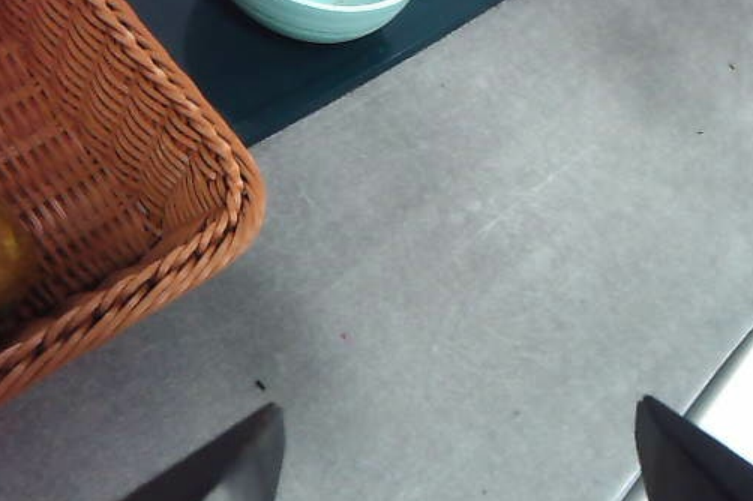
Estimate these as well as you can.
Is the wicker basket near (137, 191) still farther away than 7.8 cm along the line the tool tip is pointing? Answer yes or no.

yes

Side offset from my fingertips to the dark teal tray near (263, 78)? In centimeters, please. A rough figure will do.

left: 10 cm

Relative to the gripper, how far over to the left or right is the wicker basket near (137, 191)? In centimeters, please. A rough figure will do.

left: 14 cm

What's the remaining forward stroke to the dark teal tray near (263, 78)? In centimeters, please. A rough figure will do.

approximately 26 cm

I'd like to know the vertical offset, gripper frame, from my fingers' line to the dark teal tray near (263, 78). In centimeters, please. A rough figure will do.

up: 3 cm

